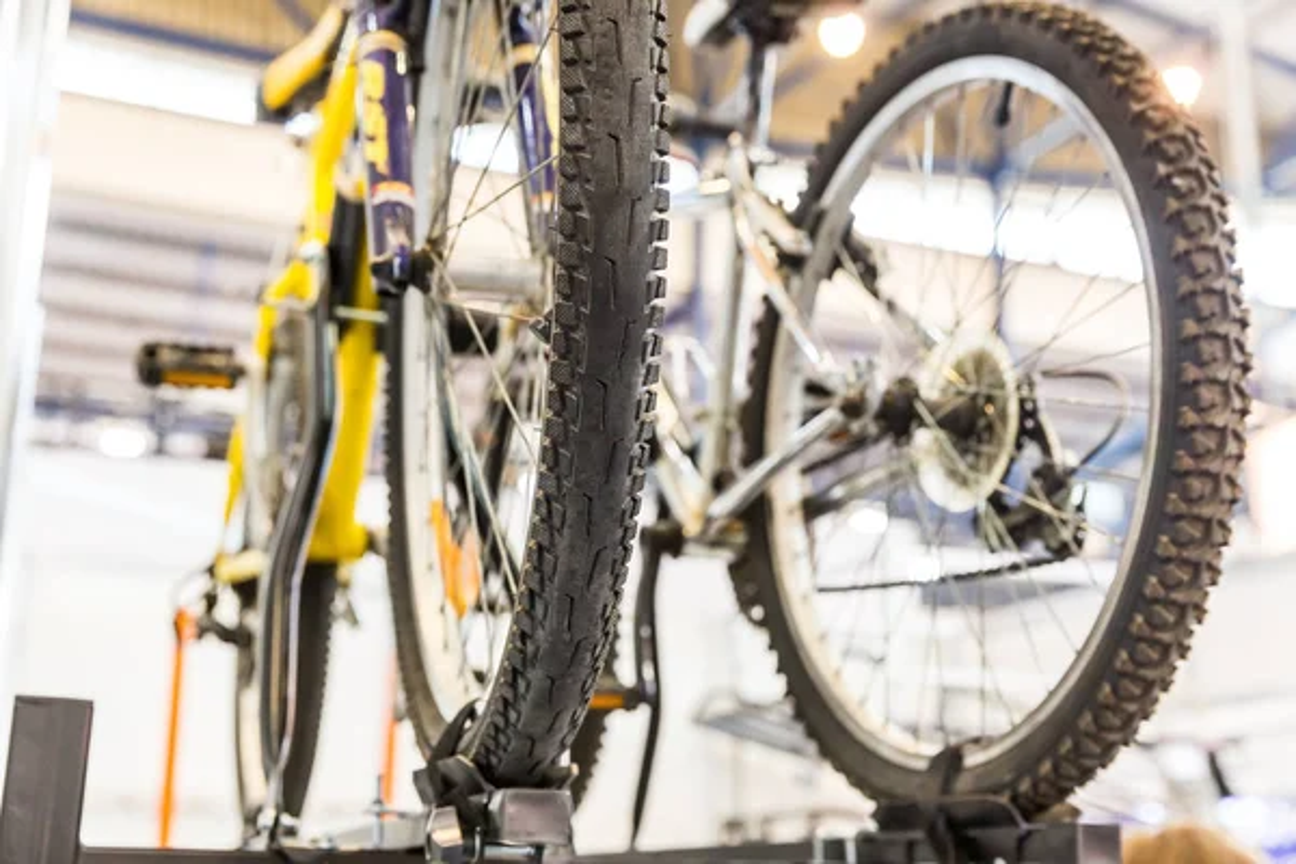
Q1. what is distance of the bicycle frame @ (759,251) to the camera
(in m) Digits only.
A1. 1.97

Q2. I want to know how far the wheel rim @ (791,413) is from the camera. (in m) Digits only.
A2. 2.02

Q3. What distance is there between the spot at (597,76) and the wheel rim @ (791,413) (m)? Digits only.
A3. 0.71

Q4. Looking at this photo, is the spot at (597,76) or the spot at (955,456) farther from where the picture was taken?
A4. spot at (955,456)

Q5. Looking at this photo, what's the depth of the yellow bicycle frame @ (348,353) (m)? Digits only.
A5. 2.02

